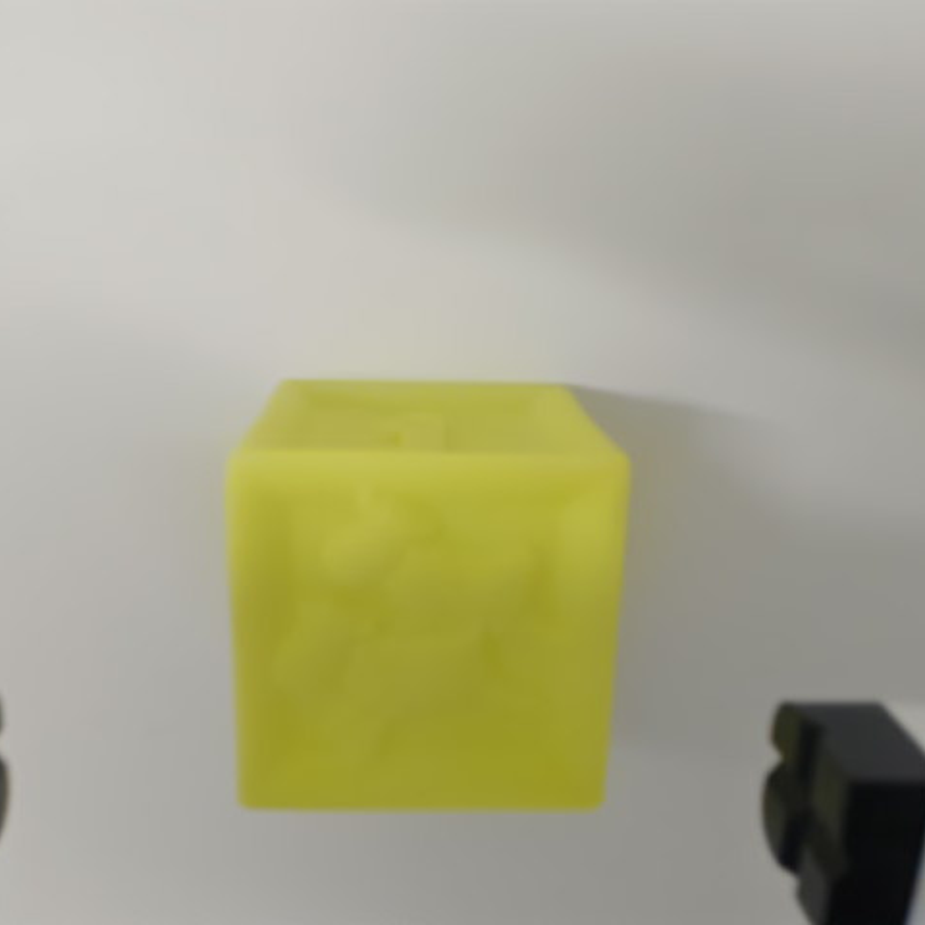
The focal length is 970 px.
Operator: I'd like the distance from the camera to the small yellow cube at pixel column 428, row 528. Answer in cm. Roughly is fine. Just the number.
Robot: 13
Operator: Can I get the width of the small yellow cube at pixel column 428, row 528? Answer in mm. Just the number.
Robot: 54
